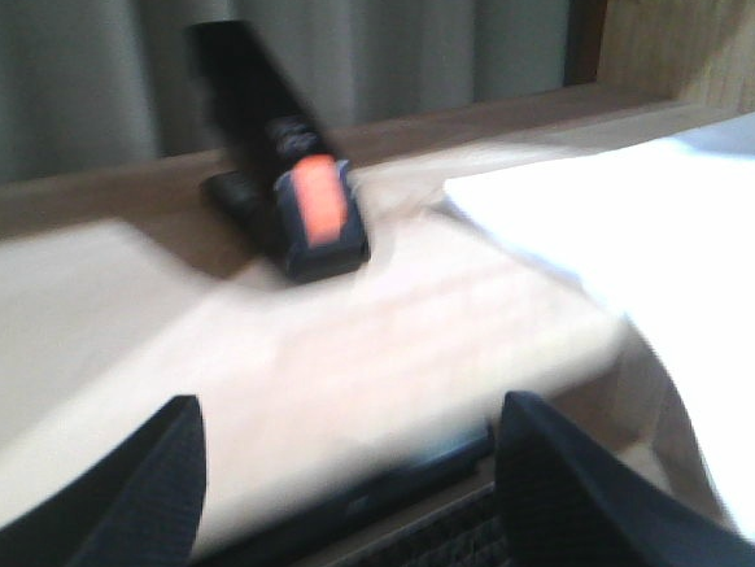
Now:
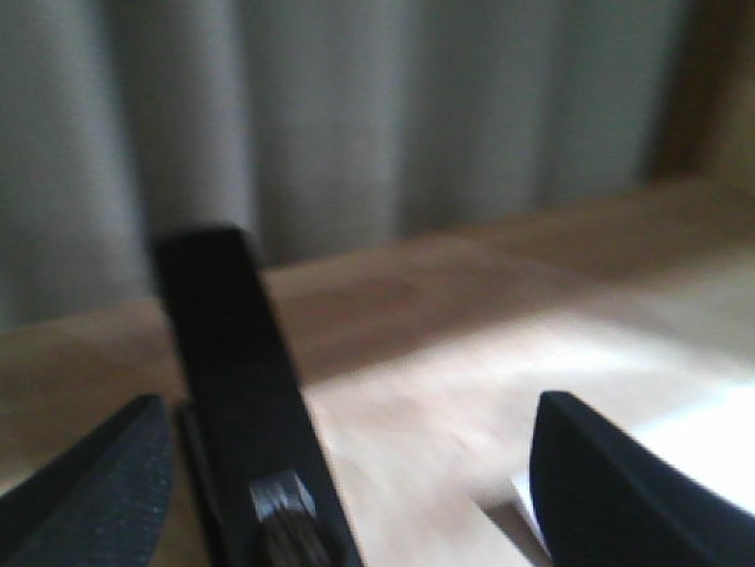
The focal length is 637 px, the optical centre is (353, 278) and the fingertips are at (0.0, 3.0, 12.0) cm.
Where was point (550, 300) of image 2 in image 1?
[475, 138]
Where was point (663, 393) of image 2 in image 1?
[552, 164]
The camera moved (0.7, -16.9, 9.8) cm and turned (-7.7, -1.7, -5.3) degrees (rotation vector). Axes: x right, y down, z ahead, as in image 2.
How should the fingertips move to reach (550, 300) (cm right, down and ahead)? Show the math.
Match in image 1: (475, 138)
Lens distortion: small
Without the rotation = (475, 138) rotated by (7.7, 1.7, 5.3) degrees = (517, 57)
Parallax in y = 57 − 300 = -243 px
Pixels from centre = 57 − 278 = -221 px
Depth = (focal length × move down − pixels from centre × move ahead) / parallax = (637 × (-16.9) − (-221) × 9.8) / (-243) = (-10765.3 − (-2165.8)) / (-243) = -8599.5 / (-243) = 35.4 cm
Right of the camera = (x − centre x) × depth / focal length = (550 − 353) × 35.4 / 637 = 10.9 cm
Down from the camera = (y − centre y) × depth / focal length = (300 − 278) × 35.4 / 637 = 1.2 cm
Offset = (right, down, depth) − fingertips = (10.9, 1.2, 35.4) − (0.0, 3.0, 12.0) = (10.9, -1.8, 23.4) cm
Between the fingers? no
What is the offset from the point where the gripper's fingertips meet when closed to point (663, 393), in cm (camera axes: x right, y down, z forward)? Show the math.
Match in image 1: (552, 164)
Lens distortion: small
Without the rotation = (552, 164) rotated by (7.7, 1.7, 5.3) degrees = (594, 92)
Parallax in y = 92 − 393 = -301 px
Pixels from centre = 92 − 278 = -186 px
Depth = (focal length × move down − pixels from centre × move ahead) / parallax = (637 × (-16.9) − (-186) × 9.8) / (-301) = (-10765.3 − (-1822.8)) / (-301) = -8942.5 / (-301) = 29.7 cm
Right of the camera = (x − centre x) × depth / focal length = (663 − 353) × 29.7 / 637 = 14.5 cm
Down from the camera = (y − centre y) × depth / focal length = (393 − 278) × 29.7 / 637 = 5.4 cm
Offset = (right, down, depth) − fingertips = (14.5, 5.4, 29.7) − (0.0, 3.0, 12.0) = (14.5, 2.4, 17.7) cm
Between the fingers? no
